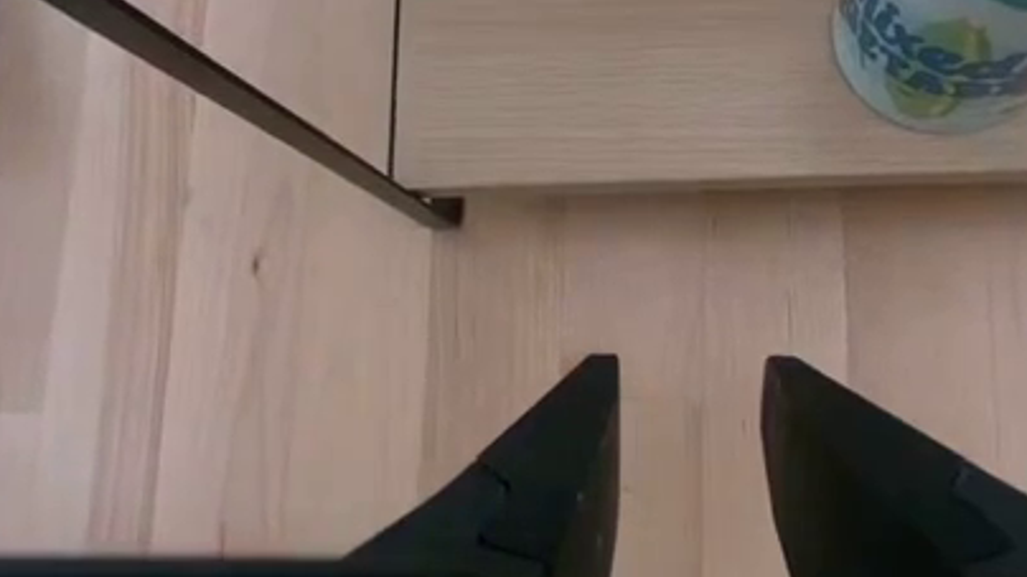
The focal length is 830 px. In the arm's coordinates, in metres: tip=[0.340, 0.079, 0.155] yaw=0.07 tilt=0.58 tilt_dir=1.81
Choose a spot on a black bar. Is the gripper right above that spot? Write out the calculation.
Black bar: at (90, 8)
Where the gripper would land: (705, 434)
Gap right in the image ≈ -0.090 m
Gap up in the image ≈ 0.060 m
Image right, in the arm's axes = (cos(yaw), sin(yaw)) = (cos(0.07), sin(0.07)) = (0.998, 0.070)
Image up, in the arm's axes = (-sin(yaw), cos(yaw)) = (-0.070, 0.998)
Move = gap right × image right + gap up × image up = -0.090 × (0.998, 0.070) + 0.060 × (-0.070, 0.998) = (-0.094, 0.054) m
New position = tip + move = (0.340, 0.079) + (-0.094, 0.054) = (0.246, 0.133) m
Distance to move = √((-0.094)² + 0.054²) = 0.108 m
Lined up (within 0.02 m)? 0.108 ≥ 0.02, so no
